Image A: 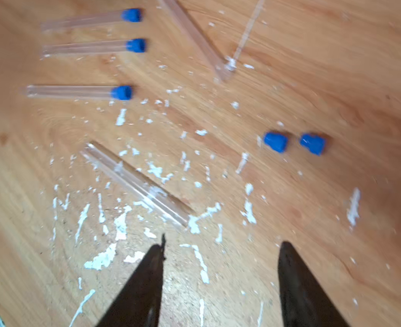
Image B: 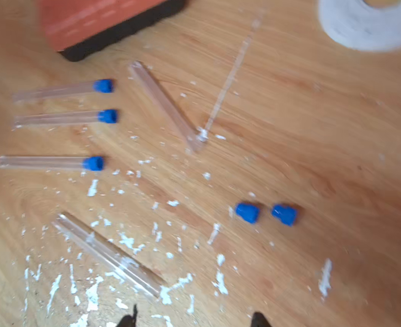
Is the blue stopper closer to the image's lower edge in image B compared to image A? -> yes
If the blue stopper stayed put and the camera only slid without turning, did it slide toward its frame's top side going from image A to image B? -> yes
